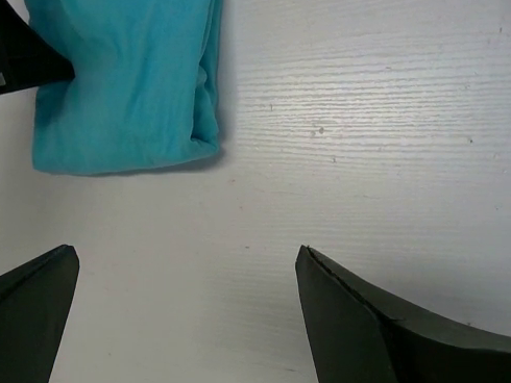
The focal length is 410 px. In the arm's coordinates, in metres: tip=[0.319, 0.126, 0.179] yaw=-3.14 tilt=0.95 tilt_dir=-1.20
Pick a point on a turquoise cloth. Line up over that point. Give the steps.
Turquoise cloth: at (132, 18)
Spot straight below the gripper: (298, 229)
Error right in the image ≈ -0.126 m
Error up in the image ≈ 0.164 m
Image right, in the arm's axes = (cos(yaw), sin(yaw)) = (cos(-3.14), sin(-3.14)) = (-1.000, -0.002)
Image up, in the arm's axes = (-sin(yaw), cos(yaw)) = (0.002, -1.000)
Move = error right × image right + error up × image up = -0.126 × (-1.000, -0.002) + 0.164 × (0.002, -1.000) = (0.126, -0.164) m
Goal = tip + move = (0.319, 0.126) + (0.126, -0.164) = (0.445, -0.038) m
Distance to move = √(0.126² + (-0.164)²) = 0.207 m
Lined up before moving (within 0.02 m)? 0.207 ≥ 0.02, so no
